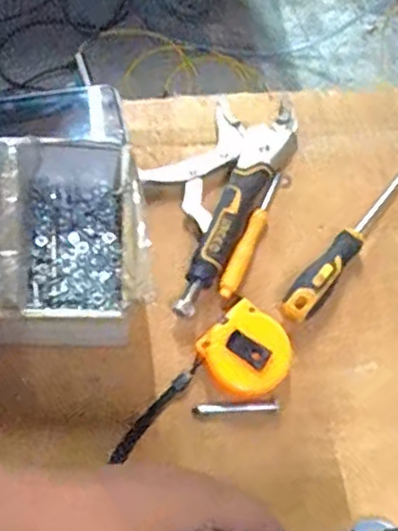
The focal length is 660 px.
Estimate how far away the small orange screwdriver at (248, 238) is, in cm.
56.7
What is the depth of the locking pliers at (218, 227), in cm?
57.9
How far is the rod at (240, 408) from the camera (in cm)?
50.8
